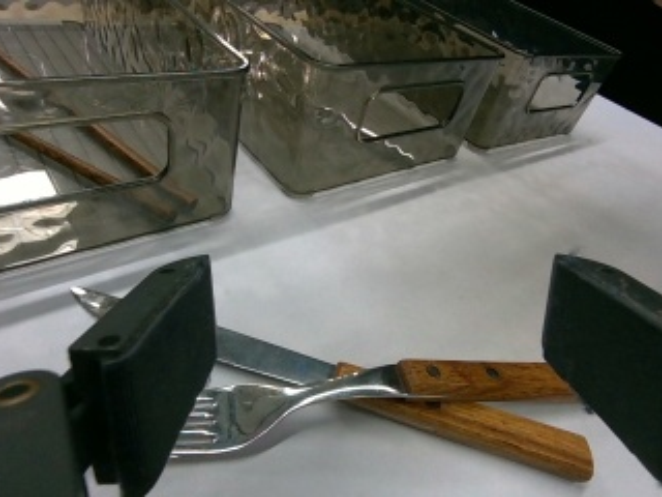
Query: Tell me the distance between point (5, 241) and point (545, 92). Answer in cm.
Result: Approximately 35.2 cm.
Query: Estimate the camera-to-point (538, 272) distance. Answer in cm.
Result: Roughly 24.8 cm.
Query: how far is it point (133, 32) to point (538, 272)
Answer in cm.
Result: It's about 27.9 cm.
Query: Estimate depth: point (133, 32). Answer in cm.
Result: Point (133, 32) sits about 27.4 cm away.
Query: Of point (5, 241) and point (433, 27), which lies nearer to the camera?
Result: Looks like point (5, 241).
